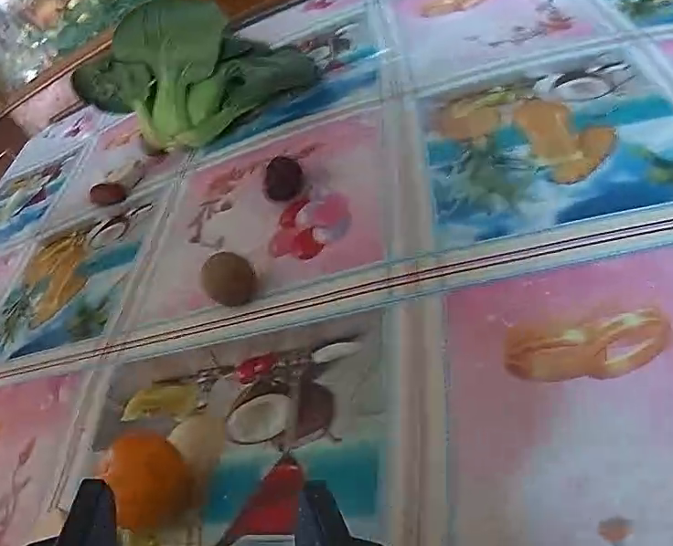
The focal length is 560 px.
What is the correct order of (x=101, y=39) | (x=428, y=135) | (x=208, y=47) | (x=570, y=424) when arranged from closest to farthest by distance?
(x=570, y=424) → (x=428, y=135) → (x=208, y=47) → (x=101, y=39)

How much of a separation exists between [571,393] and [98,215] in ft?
1.047

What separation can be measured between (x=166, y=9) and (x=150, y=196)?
12.4 cm

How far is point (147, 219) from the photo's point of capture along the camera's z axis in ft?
1.047

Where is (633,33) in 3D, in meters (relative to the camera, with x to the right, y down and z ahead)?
(0.172, -0.135, 0.263)

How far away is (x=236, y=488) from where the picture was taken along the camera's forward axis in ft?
0.541

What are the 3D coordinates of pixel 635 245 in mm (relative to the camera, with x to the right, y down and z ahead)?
(102, -12, 172)

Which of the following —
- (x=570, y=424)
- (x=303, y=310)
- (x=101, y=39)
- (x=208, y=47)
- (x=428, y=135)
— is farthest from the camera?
(x=101, y=39)

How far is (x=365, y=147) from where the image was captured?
27.6cm

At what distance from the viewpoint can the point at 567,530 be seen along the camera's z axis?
0.395 feet

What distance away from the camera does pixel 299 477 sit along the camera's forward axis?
0.525 ft

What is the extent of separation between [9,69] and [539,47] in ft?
4.489

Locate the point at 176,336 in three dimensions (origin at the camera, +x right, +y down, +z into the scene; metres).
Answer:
(-0.067, 0.026, 0.229)

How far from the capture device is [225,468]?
0.172m

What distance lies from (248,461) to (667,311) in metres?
0.141

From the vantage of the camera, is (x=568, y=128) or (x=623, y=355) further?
(x=568, y=128)

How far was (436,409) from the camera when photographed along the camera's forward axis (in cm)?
15.9

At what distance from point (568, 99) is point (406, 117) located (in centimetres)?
8.4

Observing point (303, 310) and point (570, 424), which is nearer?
point (570, 424)

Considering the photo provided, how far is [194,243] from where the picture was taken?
27.9cm

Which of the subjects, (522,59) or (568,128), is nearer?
(568,128)

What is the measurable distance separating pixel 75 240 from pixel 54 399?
0.150 meters

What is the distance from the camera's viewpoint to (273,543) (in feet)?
0.480
